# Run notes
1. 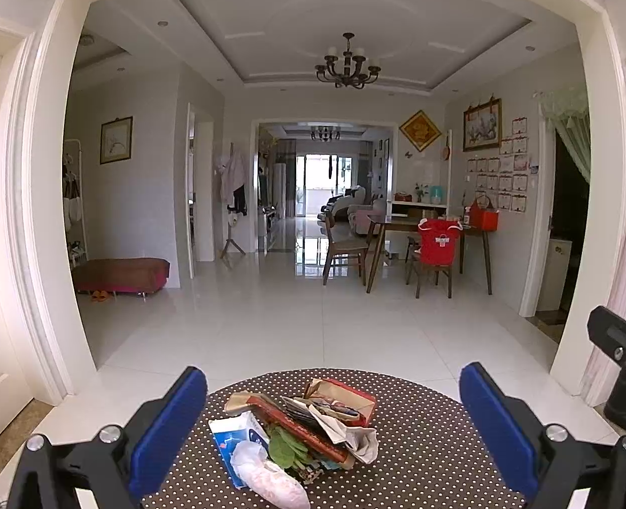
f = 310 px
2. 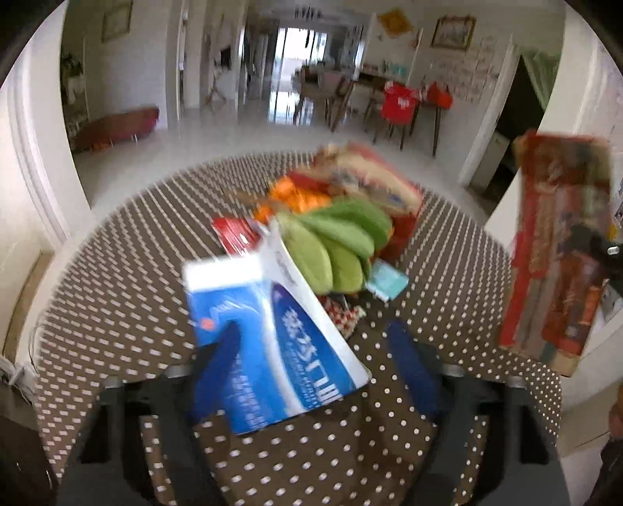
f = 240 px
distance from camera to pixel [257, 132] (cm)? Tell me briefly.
228 centimetres, roughly.

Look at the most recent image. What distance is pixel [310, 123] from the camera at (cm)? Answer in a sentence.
I'd estimate 277 centimetres.

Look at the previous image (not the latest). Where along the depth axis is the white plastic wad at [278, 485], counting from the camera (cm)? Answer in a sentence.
Its depth is about 30 centimetres.

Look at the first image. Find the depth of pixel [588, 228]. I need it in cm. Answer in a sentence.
The depth is 133 centimetres.

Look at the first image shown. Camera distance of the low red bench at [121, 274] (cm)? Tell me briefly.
Roughly 287 centimetres from the viewpoint.

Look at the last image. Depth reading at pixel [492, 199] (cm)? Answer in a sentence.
Its depth is about 240 centimetres.

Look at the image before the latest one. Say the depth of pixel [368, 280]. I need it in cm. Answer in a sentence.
It's 334 centimetres away.

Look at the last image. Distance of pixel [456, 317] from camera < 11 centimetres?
nope

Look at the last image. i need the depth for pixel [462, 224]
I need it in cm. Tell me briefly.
Around 27 centimetres.

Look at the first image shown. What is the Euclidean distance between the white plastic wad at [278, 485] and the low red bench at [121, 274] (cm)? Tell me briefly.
About 327 centimetres.

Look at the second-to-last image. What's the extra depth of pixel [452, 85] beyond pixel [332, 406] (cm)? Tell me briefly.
Around 314 centimetres, I think.

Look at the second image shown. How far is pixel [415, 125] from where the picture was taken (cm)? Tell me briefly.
318 centimetres or so.

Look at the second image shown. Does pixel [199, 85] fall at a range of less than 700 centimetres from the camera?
yep

